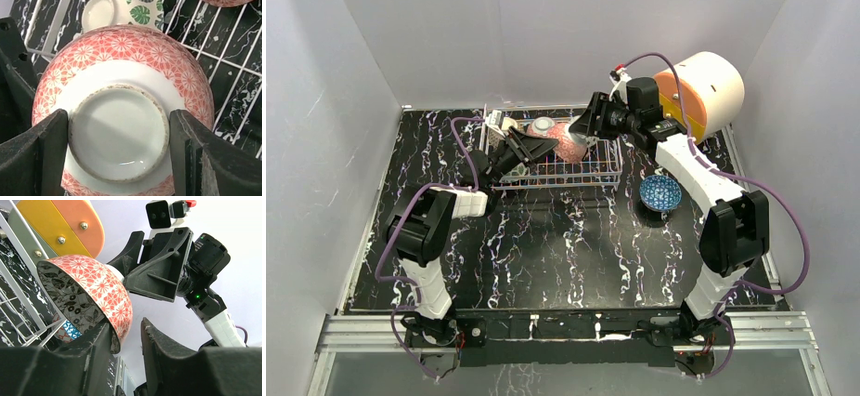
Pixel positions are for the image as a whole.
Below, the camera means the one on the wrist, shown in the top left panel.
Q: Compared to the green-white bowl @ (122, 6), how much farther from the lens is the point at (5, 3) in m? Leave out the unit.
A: 0.36
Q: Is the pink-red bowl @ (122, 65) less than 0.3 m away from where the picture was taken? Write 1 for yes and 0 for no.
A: 1
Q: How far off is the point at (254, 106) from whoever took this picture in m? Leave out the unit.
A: 0.35
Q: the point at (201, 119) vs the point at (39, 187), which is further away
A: point at (201, 119)
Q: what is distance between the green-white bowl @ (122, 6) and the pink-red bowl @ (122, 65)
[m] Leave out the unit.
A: 0.22
